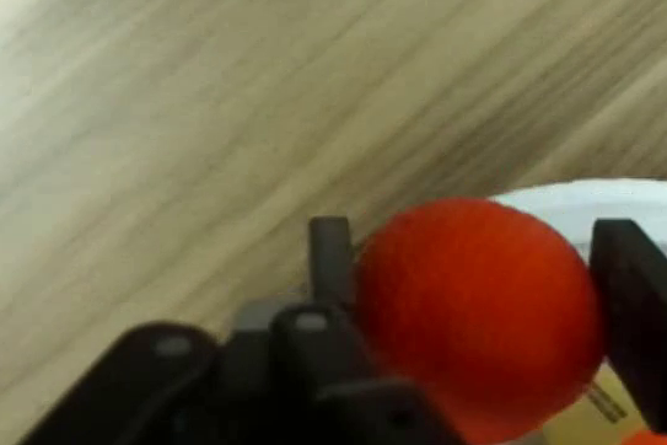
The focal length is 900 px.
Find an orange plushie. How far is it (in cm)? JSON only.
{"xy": [479, 312], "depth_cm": 14.8}
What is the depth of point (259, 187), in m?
0.227
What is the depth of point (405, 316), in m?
0.151
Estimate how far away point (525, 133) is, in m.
0.230
